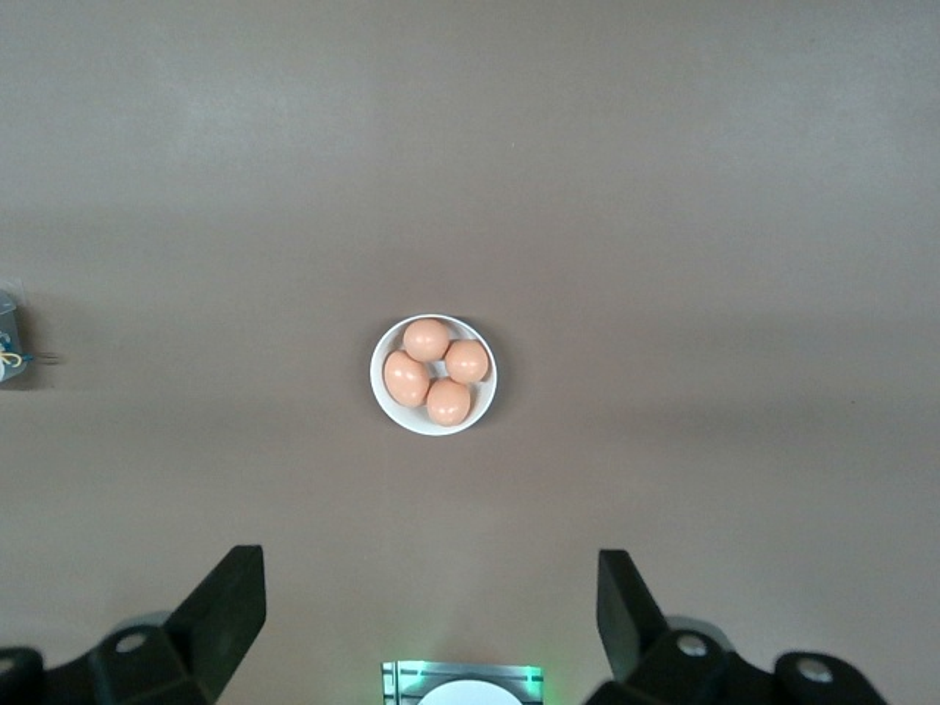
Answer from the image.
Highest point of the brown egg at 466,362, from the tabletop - 0.05 meters.
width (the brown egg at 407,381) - 0.05 meters.
